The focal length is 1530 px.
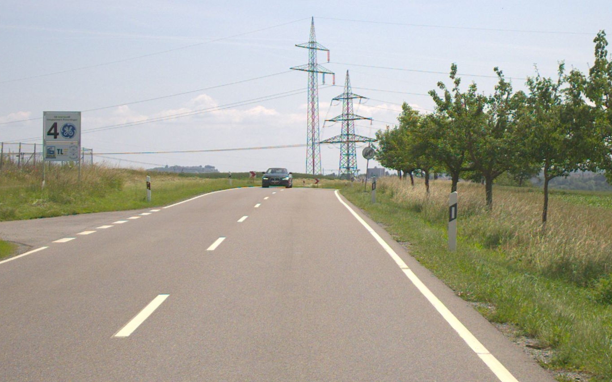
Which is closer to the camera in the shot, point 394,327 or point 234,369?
point 234,369

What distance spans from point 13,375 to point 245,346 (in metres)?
2.26

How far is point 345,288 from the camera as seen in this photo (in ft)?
60.2

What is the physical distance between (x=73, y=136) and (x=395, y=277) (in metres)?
35.1

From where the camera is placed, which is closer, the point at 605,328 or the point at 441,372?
the point at 441,372

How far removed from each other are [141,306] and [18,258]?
8.98m

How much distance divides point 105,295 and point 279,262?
18.4ft

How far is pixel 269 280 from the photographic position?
19.6 m

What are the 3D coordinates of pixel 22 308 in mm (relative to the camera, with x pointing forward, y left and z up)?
(15924, 2945, -1211)

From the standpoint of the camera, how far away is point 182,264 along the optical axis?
22.2 metres

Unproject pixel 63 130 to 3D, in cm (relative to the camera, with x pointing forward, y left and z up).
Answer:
(5395, 853, 212)

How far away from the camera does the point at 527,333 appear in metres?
14.4

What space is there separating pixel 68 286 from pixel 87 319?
3849mm

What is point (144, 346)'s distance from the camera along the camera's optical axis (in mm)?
12448

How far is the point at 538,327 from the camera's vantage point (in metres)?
14.3

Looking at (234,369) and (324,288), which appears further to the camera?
(324,288)

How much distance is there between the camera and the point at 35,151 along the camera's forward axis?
75.6 m

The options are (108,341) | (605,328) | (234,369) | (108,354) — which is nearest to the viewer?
(234,369)

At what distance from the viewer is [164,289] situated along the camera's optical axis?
704 inches

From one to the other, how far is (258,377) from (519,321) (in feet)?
15.4

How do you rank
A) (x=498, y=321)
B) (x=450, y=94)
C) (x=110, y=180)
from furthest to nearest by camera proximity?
(x=110, y=180) → (x=450, y=94) → (x=498, y=321)

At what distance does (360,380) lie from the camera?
10755 millimetres

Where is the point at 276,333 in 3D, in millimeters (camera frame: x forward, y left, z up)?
(13560, 259, -1254)
